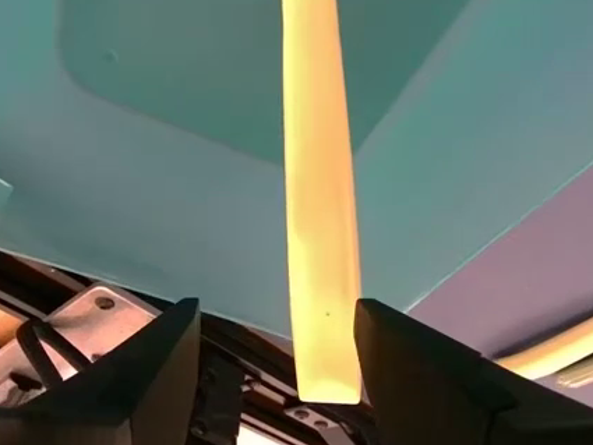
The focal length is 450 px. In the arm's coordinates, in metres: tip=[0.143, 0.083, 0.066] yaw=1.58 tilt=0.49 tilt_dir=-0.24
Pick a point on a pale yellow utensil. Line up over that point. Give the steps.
Pale yellow utensil: at (318, 191)
Where the gripper would land: (279, 277)
Gap right in the image: about 0.008 m
Gap up in the image: about 0.020 m
Image right, in the arm's axes = (cos(yaw), sin(yaw)) = (cos(1.58), sin(1.58)) = (-0.009, 1.000)
Image up, in the arm's axes = (-sin(yaw), cos(yaw)) = (-1.000, -0.009)
Move = gap right * image right + gap up * image up = 0.008 * (-0.009, 1.000) + 0.020 * (-1.000, -0.009) = (-0.020, 0.008) m
Goal = tip + move = (0.143, 0.083) + (-0.020, 0.008) = (0.123, 0.091) m
Distance to move = sqrt((-0.020)^2 + 0.008^2) = 0.022 m
Lined up before moving (within 0.02 m)? 0.022 >= 0.02, so no
